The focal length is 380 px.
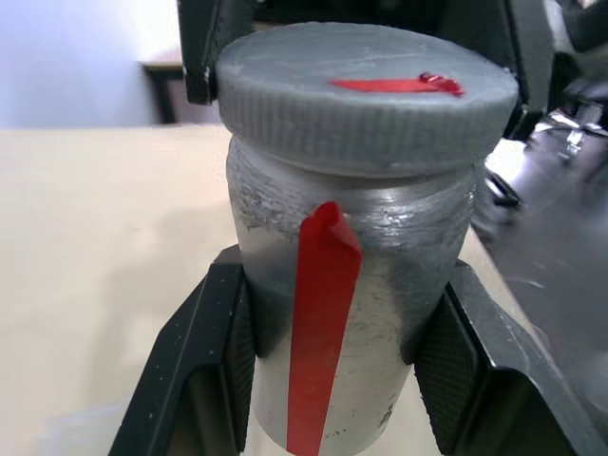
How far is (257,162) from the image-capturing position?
0.06m

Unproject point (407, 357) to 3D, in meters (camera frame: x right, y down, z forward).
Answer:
(0.021, 0.027, 0.077)

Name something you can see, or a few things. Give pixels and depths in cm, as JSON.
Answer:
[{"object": "jar", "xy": [347, 314], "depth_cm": 6.3}, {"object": "red tape strip", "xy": [318, 333], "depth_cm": 6.6}]

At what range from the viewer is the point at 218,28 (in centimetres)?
6.4

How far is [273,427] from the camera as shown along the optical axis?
0.303 feet

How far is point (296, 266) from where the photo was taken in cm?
6.1

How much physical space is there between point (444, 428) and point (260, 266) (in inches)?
1.78

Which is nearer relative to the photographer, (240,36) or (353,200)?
(353,200)

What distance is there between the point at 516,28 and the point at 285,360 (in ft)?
0.25

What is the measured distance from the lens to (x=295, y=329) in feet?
0.22

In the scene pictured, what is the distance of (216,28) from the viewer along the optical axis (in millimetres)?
64

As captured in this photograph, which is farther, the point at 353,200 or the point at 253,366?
the point at 253,366

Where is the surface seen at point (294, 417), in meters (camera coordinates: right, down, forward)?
(-0.002, 0.042, 0.083)

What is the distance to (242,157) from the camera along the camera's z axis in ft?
0.20

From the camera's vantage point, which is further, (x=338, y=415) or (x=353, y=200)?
(x=338, y=415)

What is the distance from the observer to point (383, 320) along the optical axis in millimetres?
65

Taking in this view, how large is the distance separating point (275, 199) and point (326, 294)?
0.02 m

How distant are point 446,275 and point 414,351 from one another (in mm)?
21
